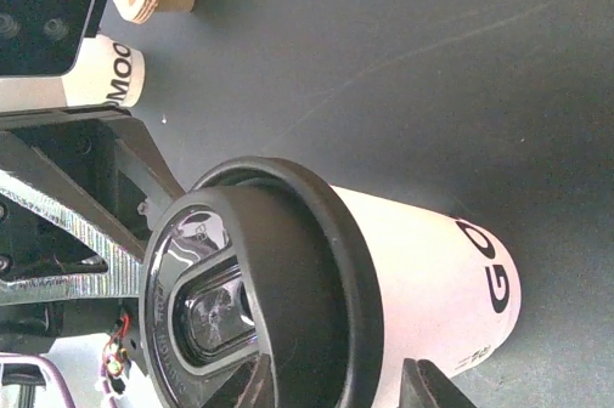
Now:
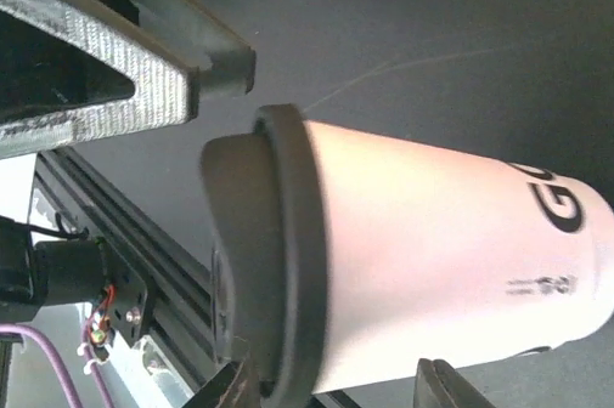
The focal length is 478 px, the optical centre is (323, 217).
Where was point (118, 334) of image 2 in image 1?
[134, 365]
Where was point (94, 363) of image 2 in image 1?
[111, 398]
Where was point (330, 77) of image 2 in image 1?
[327, 80]
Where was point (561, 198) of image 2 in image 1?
moved
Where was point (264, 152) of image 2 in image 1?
moved
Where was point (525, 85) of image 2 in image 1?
[517, 58]
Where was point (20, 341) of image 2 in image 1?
[42, 383]
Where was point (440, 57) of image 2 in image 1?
[432, 45]
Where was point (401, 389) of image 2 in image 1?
hidden
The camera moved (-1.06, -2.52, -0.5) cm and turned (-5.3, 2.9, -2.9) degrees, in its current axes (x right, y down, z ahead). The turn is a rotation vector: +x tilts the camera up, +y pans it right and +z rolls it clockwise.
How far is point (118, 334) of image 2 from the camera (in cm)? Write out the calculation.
In image 1: (134, 365)
Lens distortion: small
Corrected for the turn = (134, 365) rotated by (5.3, -2.9, 2.9) degrees = (104, 310)
Parallax in y = 310 - 334 = -24 px
Pixels from centre = 310 - 217 = 93 px
Depth = (focal length · move down - pixels from centre · move ahead) / parallax = (478 · (-2.52) - 93 · (-0.5)) / (-24) = (-1204.56 - (-46.5)) / (-24) = -1158.06 / (-24) = 48.3 cm
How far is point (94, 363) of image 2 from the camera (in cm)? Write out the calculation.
In image 1: (111, 398)
Lens distortion: small
Corrected for the turn = (111, 398) rotated by (5.3, -2.9, 2.9) degrees = (80, 341)
Parallax in y = 341 - 363 = -22 px
Pixels from centre = 341 - 217 = 124 px
Depth = (focal length · move down - pixels from centre · move ahead) / parallax = (478 · (-2.52) - 124 · (-0.5)) / (-22) = (-1204.56 - (-62)) / (-22) = -1142.56 / (-22) = 51.9 cm
